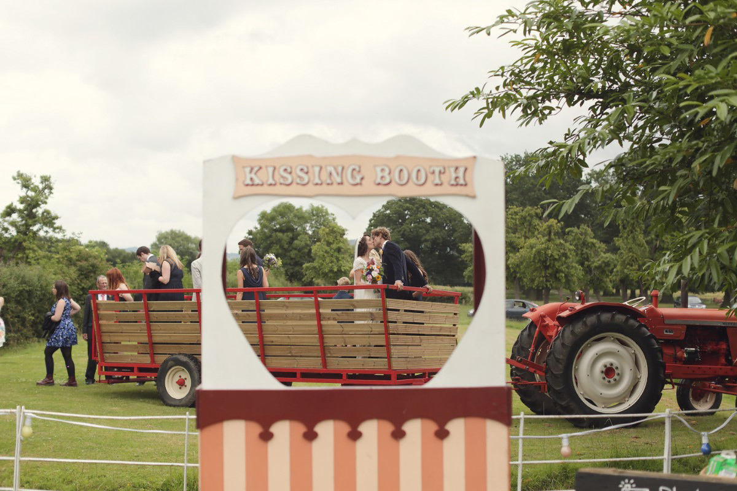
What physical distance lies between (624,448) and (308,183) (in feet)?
15.7

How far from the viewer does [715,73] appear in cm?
432

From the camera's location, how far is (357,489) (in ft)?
11.7

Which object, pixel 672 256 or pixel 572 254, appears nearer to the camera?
pixel 672 256

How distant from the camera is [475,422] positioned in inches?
142

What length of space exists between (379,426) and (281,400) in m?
0.51

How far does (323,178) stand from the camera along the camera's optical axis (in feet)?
11.7

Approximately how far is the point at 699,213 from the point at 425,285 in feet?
10.7

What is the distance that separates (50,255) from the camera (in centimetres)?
2794

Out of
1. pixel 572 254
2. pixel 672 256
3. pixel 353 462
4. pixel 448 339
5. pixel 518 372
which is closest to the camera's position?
pixel 353 462

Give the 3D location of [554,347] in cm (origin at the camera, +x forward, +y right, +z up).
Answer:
(798, 206, -113)

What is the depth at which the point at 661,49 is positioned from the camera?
16.6ft

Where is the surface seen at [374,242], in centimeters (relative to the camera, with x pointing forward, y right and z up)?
(789, 7, 3)

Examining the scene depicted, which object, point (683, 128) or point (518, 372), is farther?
point (518, 372)

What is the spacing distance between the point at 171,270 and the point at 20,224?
73.1 feet

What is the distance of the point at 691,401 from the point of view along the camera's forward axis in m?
9.57

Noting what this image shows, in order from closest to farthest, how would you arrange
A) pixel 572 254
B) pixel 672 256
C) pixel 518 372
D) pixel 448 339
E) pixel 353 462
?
1. pixel 353 462
2. pixel 672 256
3. pixel 448 339
4. pixel 518 372
5. pixel 572 254

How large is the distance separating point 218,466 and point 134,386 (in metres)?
7.61

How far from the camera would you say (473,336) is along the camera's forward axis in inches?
143

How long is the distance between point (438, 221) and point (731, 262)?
47661mm

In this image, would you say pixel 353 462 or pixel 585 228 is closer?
pixel 353 462

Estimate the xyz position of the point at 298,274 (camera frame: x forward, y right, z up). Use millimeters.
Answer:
(45594, -4456, -1810)

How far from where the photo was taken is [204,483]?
356 centimetres
